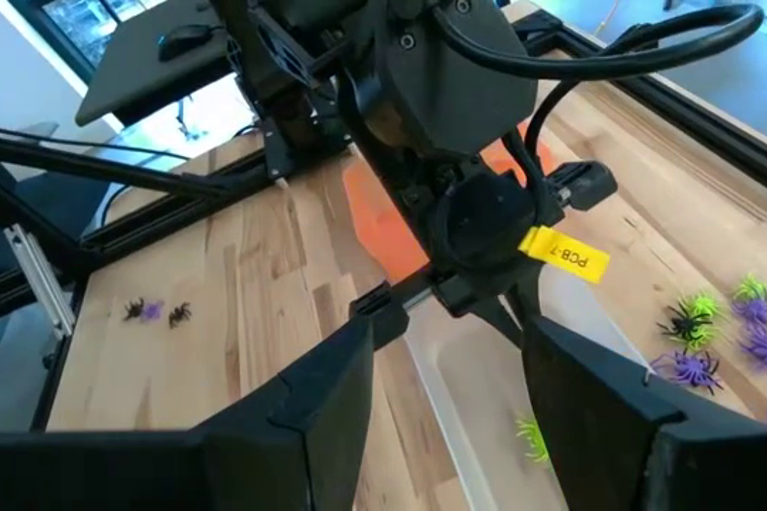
The distance separating the tiny lime green decoration seen at (753, 290) from the fingertips is 32.8 cm.
